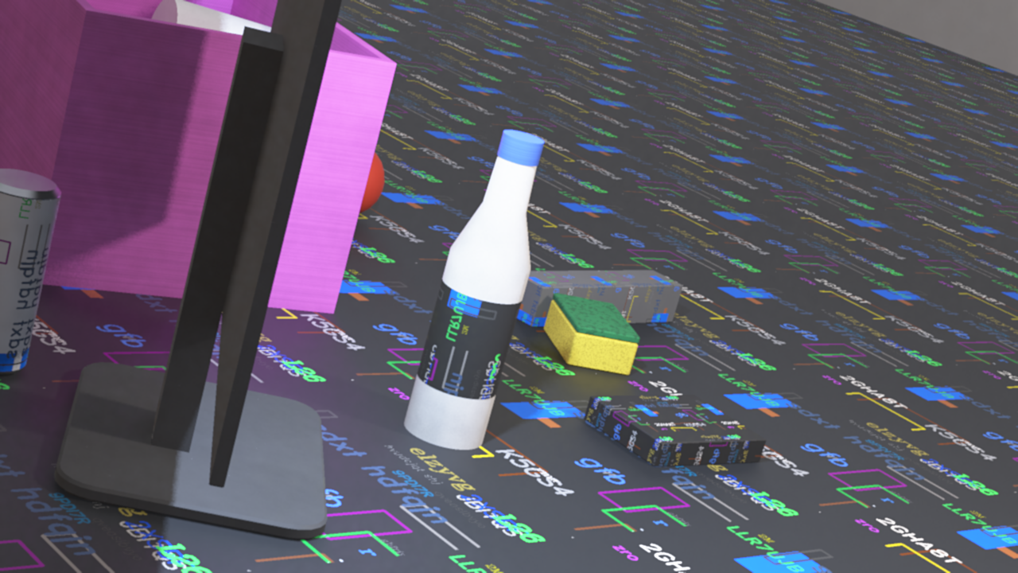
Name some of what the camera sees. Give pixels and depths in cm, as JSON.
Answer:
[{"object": "monitor", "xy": [235, 284], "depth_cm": 118.1}]

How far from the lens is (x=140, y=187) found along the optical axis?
5.051ft

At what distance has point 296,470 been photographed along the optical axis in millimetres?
1287

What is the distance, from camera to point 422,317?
1712 mm

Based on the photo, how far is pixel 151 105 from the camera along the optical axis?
4.984ft

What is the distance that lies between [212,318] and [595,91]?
1.877 metres

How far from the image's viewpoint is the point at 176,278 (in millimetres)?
1582

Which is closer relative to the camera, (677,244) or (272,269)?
(272,269)

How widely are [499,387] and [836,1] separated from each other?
4024 millimetres

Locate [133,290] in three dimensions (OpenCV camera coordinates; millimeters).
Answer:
(-301, 4, 1569)

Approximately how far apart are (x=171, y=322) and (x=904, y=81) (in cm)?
296.9

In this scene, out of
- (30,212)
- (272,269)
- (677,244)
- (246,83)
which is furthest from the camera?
(677,244)

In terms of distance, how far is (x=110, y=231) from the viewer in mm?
1542

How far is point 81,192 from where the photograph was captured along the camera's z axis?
1520 mm

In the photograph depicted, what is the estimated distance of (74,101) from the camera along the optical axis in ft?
4.893

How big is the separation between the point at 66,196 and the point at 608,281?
547 millimetres

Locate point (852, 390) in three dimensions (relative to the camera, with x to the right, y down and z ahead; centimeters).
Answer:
(32.5, 9.8, 185.0)
